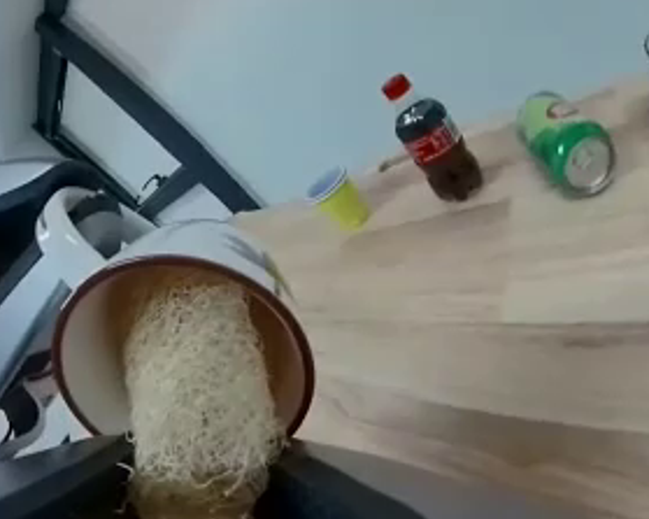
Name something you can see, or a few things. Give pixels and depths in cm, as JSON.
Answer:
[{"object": "straw-coloured loofah scrubber", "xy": [196, 413], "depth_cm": 8.6}]

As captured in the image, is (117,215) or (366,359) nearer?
(117,215)

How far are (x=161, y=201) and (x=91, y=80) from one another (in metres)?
0.713

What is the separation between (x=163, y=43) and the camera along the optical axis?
95.1 centimetres

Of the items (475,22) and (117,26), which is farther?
(117,26)

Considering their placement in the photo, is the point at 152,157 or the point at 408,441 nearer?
the point at 408,441

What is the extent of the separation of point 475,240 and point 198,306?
34.1 cm

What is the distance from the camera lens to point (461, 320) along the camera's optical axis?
323mm

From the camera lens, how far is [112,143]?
1.480m

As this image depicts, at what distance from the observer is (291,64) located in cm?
90.4

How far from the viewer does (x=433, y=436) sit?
25.7cm

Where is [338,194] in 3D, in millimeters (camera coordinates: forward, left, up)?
(515, -22, 92)

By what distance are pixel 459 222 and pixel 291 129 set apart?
79.9 cm

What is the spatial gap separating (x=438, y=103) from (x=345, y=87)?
0.597 m

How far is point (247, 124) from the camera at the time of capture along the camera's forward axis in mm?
1128

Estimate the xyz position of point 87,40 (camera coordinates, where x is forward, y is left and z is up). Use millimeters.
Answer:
(1006, 842, 876)

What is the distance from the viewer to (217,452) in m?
0.083

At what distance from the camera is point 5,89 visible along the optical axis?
1046 mm
